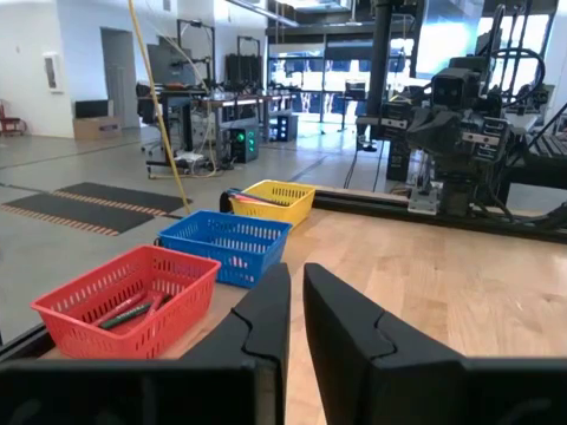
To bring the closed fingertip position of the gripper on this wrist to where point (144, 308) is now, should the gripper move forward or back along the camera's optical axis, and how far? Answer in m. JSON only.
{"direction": "forward", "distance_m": 0.298}

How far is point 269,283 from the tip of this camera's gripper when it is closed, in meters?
0.022

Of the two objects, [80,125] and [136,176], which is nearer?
[136,176]

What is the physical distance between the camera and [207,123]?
16.347ft

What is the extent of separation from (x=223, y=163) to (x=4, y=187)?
243.0 cm

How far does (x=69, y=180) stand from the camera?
4.038 meters

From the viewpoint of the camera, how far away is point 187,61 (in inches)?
185.98

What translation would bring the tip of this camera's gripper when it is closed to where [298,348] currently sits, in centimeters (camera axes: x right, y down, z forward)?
(1.0, 11.2, 26.1)

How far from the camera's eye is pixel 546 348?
1.271 ft

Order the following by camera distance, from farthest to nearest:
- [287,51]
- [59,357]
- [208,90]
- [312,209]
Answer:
[287,51]
[208,90]
[312,209]
[59,357]

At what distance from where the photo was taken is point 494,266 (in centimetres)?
56.1

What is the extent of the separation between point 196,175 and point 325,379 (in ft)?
14.736

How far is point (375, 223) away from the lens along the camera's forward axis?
2.341 feet

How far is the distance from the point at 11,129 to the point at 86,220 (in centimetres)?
409.9

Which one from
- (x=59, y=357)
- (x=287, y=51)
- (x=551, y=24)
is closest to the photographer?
(x=59, y=357)

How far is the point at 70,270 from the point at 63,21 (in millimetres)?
4898

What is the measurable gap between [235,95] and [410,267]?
504.3cm

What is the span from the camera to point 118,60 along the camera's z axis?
20.286ft

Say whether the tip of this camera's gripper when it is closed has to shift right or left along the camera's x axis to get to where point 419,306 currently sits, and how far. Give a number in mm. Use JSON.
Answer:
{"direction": "right", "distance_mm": 155}

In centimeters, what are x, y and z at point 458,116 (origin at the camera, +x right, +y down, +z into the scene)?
(23.6, -13.0, 53.0)

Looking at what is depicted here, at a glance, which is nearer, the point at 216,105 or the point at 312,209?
the point at 312,209

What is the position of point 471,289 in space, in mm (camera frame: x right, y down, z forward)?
(238, 98, 495)

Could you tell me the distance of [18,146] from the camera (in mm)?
5336

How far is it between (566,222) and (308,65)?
5.100 m

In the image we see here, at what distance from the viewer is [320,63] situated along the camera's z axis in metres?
5.278

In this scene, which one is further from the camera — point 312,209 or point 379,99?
point 379,99

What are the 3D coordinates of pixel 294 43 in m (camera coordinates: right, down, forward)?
(0.147, -2.345, 5.316)
